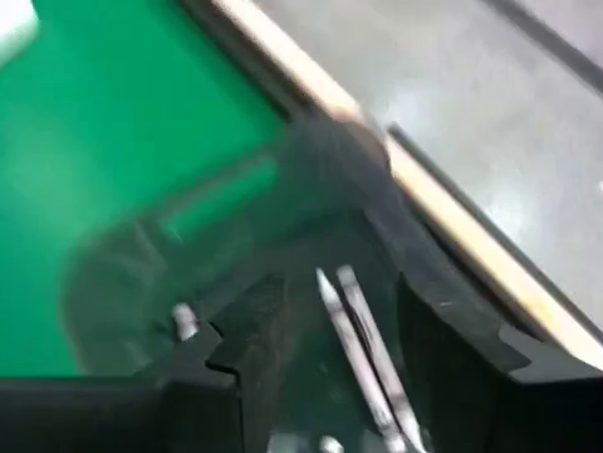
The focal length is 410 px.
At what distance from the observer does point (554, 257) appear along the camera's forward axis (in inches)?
40.84

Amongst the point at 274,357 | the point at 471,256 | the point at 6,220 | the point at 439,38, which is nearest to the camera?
the point at 274,357

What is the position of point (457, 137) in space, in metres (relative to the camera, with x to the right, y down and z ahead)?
(0.453, -0.256, 1.163)

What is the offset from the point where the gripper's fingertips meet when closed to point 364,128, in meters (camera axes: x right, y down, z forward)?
(0.013, -0.058, 0.059)

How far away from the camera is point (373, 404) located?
196mm

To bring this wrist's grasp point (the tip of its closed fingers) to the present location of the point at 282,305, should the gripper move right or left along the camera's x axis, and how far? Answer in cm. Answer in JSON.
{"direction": "left", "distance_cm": 1.8}

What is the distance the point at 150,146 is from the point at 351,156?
153 millimetres

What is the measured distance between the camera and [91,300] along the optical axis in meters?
0.158

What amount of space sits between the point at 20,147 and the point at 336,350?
0.242 meters

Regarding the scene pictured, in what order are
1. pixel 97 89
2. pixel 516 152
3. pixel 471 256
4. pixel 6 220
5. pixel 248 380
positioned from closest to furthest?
pixel 248 380 → pixel 471 256 → pixel 6 220 → pixel 97 89 → pixel 516 152

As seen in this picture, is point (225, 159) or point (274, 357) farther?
point (225, 159)

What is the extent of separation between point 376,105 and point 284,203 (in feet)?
3.546

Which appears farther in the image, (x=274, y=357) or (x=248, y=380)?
(x=274, y=357)

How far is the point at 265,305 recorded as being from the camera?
0.271 feet

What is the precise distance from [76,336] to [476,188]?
1.125 metres

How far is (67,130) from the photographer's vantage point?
0.274m

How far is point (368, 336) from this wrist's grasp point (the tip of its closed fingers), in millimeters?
108

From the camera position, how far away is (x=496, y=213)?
3.553 feet

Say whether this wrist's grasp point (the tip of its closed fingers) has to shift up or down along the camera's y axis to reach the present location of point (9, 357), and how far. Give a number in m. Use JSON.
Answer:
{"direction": "down", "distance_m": 0.054}

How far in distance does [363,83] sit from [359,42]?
0.161m

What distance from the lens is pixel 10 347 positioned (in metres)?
0.228

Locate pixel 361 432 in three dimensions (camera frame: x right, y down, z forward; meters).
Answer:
(0.029, 0.100, 0.197)

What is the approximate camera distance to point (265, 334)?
75 millimetres

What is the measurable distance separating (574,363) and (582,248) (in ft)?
3.943

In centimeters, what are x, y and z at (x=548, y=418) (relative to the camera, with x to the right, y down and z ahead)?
(3.2, 2.4, 5.1)

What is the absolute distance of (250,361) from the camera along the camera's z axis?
6.4 centimetres
